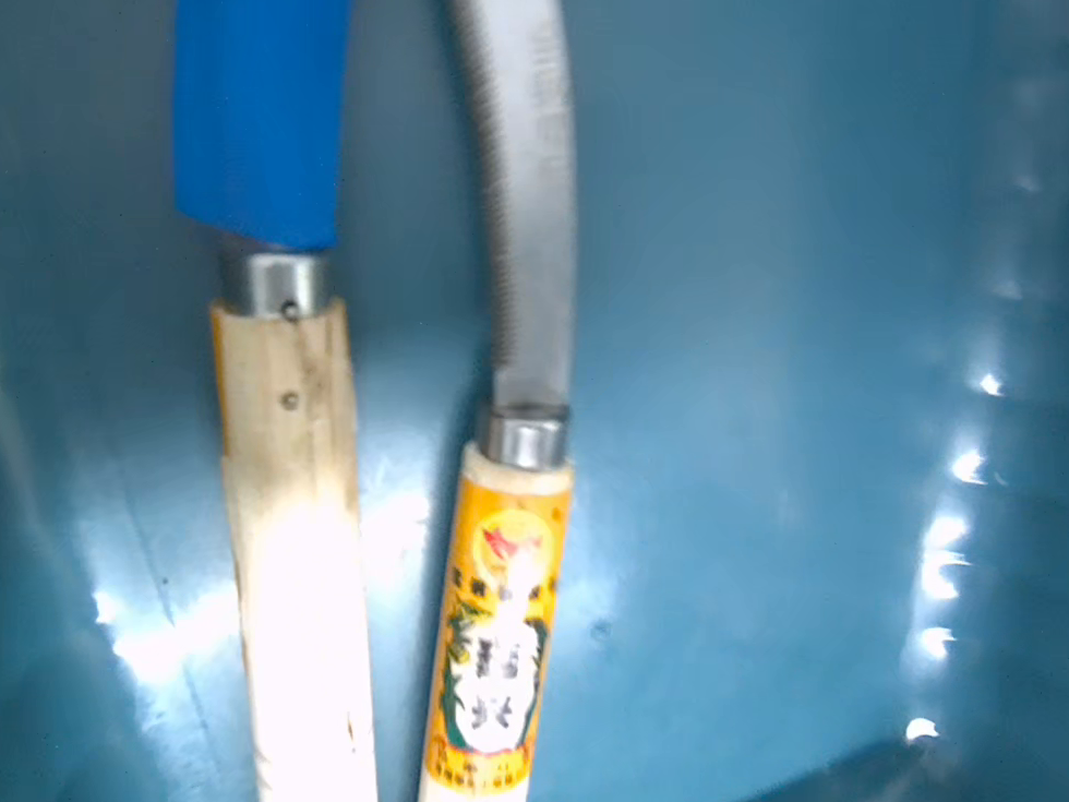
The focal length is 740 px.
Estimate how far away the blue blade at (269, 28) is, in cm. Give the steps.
Physical span ≈ 2.3 cm
Endpoints: (177, 18), (346, 38)
Apparent span = √((346 − 177)² + (38 − 18)²) = 170 px
Depth = focal length × physical span ÷ apparent span = 740 × 2.3 ÷ 170 = 10.0 cm
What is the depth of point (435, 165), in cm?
12.8
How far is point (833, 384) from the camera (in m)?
0.170
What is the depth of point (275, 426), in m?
0.116
